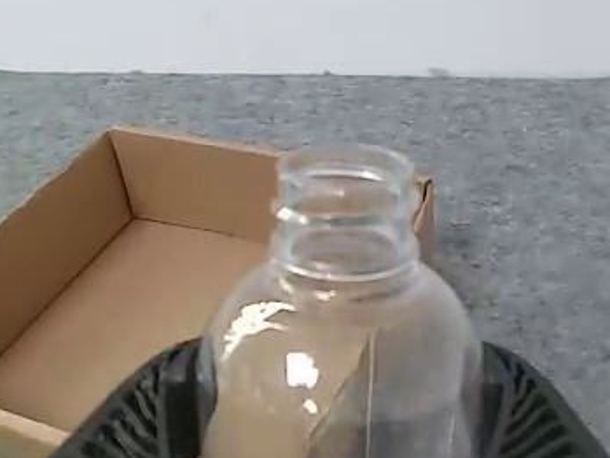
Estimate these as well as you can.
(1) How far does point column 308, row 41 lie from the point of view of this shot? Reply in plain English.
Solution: It's 56.5 cm away.
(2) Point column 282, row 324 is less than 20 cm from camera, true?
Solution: Yes.
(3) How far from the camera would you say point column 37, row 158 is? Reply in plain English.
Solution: The camera is 54.0 cm from point column 37, row 158.
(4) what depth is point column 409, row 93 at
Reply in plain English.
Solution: The depth is 53.5 cm.
